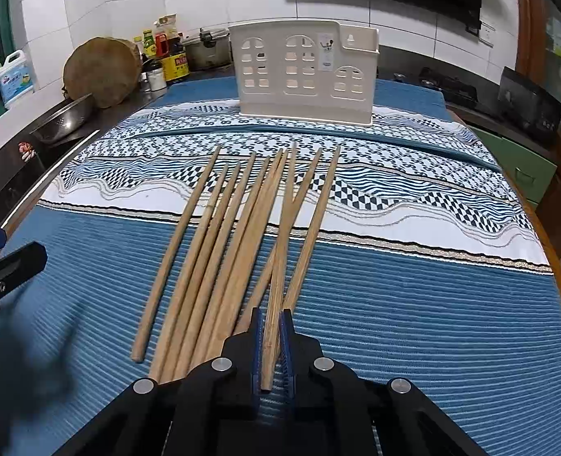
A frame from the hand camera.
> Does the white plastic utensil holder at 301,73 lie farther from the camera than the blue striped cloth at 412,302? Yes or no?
Yes.
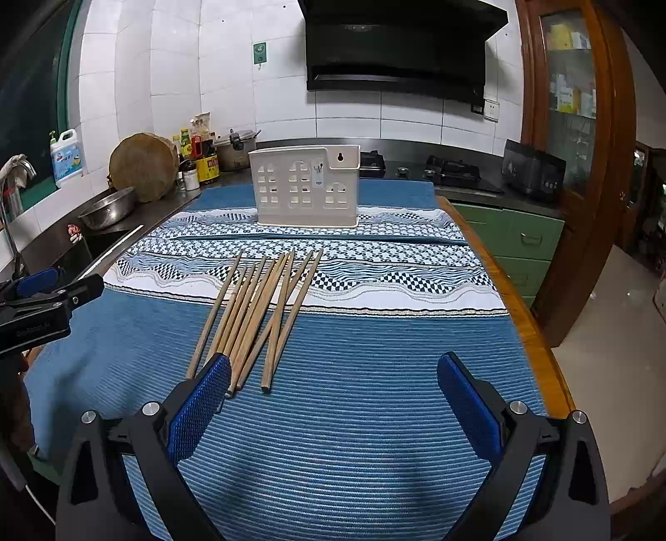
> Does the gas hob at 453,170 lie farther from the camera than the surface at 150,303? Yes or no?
Yes.
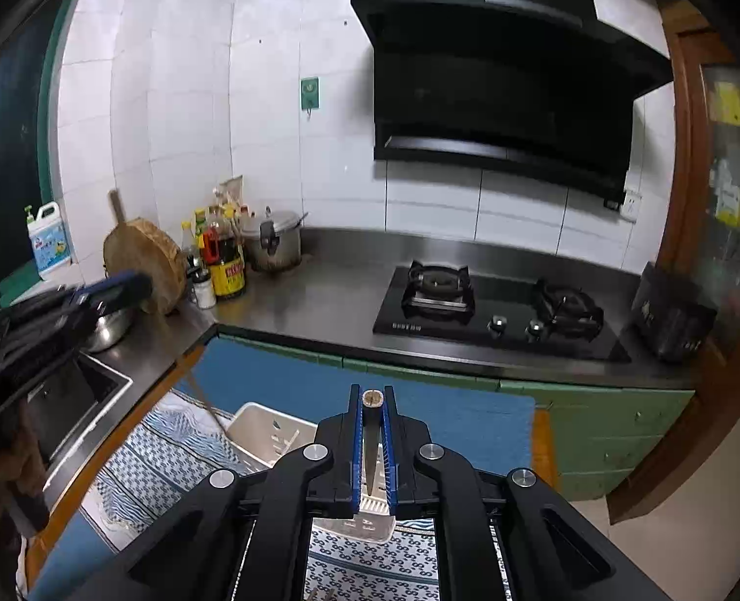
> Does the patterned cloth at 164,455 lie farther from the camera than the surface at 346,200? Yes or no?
No.
